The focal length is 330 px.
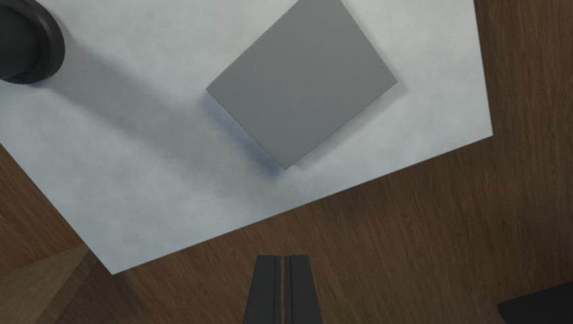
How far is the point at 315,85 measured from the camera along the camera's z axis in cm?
34.6

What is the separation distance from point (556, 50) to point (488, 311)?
1315 millimetres

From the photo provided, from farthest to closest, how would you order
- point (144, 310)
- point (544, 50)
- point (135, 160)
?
point (144, 310) > point (544, 50) > point (135, 160)

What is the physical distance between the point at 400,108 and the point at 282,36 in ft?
0.553

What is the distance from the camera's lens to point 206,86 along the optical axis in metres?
0.377

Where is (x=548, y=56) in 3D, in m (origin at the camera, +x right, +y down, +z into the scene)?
(0.944, -0.381, 1.196)

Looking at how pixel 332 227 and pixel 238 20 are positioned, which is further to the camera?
pixel 332 227

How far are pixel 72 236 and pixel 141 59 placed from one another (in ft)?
4.582

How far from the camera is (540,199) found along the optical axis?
1458 mm

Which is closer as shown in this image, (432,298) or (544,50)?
(544,50)

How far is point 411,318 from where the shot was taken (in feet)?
5.719

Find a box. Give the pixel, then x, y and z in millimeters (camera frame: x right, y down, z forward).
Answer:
(303, 79), at (17, -85, 344)

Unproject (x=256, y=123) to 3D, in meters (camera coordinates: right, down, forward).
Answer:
(-0.033, -0.042, 0.361)

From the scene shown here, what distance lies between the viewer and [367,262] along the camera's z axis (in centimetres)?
157.2

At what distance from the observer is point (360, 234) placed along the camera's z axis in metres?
1.500

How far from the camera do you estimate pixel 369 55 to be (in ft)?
1.102

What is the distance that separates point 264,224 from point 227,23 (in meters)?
1.183

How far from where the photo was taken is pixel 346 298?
1.665 meters
